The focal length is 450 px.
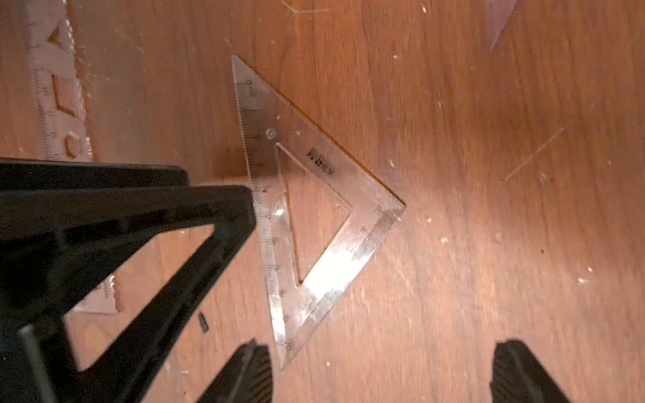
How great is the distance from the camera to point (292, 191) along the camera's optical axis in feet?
0.577

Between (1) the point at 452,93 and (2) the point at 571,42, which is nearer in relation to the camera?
(2) the point at 571,42

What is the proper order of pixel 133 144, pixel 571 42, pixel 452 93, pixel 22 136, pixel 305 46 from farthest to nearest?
pixel 22 136 > pixel 133 144 > pixel 305 46 > pixel 452 93 > pixel 571 42

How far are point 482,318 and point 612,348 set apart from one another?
40 millimetres

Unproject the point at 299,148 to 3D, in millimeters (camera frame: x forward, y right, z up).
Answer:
(170, -8, 19)

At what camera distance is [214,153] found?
0.189 metres

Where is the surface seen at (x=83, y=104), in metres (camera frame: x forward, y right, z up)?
(0.215, -0.105, 0.042)

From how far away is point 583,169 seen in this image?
0.126 metres

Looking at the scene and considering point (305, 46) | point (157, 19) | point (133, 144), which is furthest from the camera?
point (133, 144)

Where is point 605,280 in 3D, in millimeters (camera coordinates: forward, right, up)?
(132, 87, -23)

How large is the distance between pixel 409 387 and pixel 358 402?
0.075 feet

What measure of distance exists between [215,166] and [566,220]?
0.132 meters

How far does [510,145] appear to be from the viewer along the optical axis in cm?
13.4

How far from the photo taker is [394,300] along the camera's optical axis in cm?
16.8

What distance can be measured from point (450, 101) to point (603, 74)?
4.6cm

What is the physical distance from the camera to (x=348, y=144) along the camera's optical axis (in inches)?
6.31

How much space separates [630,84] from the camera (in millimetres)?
114

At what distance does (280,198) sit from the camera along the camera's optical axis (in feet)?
0.588

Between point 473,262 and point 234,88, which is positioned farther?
point 234,88

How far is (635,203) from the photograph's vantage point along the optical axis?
0.122 metres

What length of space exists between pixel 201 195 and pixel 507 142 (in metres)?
0.098

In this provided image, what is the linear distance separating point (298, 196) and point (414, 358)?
0.069 m
